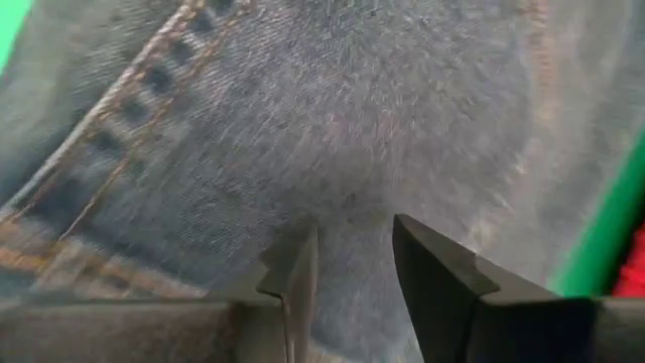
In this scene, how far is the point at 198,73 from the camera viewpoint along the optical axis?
90 mm

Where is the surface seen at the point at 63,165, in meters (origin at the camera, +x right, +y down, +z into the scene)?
(-0.063, -0.004, 0.080)

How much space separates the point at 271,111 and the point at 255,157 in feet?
0.049

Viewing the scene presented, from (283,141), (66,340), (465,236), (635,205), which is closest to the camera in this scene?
(66,340)

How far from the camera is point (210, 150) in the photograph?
0.094m

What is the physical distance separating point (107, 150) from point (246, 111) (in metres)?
0.038

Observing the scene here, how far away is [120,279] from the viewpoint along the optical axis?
0.285 ft

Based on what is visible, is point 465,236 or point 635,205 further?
point 635,205

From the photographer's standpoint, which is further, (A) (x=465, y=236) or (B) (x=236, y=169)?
(A) (x=465, y=236)

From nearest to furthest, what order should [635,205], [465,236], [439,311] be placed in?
[439,311]
[465,236]
[635,205]

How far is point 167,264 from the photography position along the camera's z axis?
0.092m

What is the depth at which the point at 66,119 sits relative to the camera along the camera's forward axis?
0.257ft

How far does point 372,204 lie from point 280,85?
0.174ft

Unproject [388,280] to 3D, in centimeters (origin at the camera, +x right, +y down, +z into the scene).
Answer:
(2.6, 3.8, 12.8)

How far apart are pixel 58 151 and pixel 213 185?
0.122 feet

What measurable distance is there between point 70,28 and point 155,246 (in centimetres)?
5.8

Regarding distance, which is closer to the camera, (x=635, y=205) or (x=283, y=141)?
(x=283, y=141)

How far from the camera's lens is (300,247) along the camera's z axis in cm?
8.0

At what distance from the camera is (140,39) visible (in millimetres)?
83

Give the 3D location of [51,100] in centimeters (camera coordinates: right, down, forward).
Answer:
(-6.4, -2.0, 7.7)

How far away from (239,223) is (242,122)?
0.031 m

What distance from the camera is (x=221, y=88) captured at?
9.3cm

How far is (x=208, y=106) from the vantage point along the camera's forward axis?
0.092 metres
